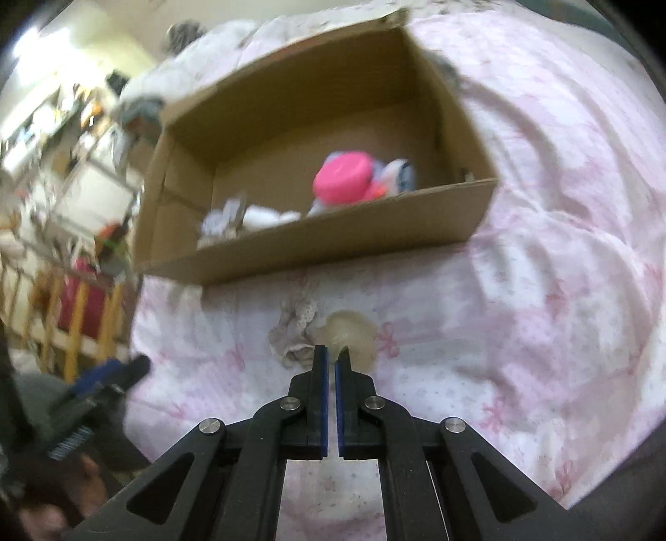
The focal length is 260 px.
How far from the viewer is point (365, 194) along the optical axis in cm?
17.1

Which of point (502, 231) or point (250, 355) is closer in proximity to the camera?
point (502, 231)

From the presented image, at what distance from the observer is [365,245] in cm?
17.5

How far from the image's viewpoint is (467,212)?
12.9cm

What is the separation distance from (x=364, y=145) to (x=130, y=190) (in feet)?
9.734

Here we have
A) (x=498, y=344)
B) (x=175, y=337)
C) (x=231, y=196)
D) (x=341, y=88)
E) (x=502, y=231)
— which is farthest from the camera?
(x=231, y=196)

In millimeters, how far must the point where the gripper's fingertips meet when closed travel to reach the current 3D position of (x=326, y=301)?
74

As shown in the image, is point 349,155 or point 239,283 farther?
point 239,283

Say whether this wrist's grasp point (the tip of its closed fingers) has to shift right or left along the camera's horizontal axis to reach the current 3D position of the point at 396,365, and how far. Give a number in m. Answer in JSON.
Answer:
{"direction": "right", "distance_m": 0.043}

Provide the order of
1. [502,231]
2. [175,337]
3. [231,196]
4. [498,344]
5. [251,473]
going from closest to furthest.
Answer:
[251,473], [498,344], [502,231], [175,337], [231,196]

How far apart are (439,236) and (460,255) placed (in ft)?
0.078

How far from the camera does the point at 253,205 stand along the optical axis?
0.887 feet

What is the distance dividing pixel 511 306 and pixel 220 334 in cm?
24.5

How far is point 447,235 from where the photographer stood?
163 mm

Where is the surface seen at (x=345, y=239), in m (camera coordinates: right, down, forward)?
(0.009, -0.032, 0.162)

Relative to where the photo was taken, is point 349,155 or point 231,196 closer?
point 349,155

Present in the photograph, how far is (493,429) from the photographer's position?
12.3 centimetres

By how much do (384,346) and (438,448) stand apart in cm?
11.0

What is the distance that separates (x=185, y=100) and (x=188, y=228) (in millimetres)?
203

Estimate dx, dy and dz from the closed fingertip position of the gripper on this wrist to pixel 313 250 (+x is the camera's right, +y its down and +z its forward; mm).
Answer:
(-13, -63, 50)

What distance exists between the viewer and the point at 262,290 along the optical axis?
22.8cm

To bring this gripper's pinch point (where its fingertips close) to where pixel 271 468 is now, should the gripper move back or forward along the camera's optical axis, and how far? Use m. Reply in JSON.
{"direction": "back", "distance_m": 0.078}

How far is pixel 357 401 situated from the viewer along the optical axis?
0.082 meters

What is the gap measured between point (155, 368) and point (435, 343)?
0.308 m

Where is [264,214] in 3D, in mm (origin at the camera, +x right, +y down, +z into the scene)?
(-51, -57, 186)

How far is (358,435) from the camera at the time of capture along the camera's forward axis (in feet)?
0.220

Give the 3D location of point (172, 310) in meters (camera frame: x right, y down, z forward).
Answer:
(-0.192, 0.026, 0.266)
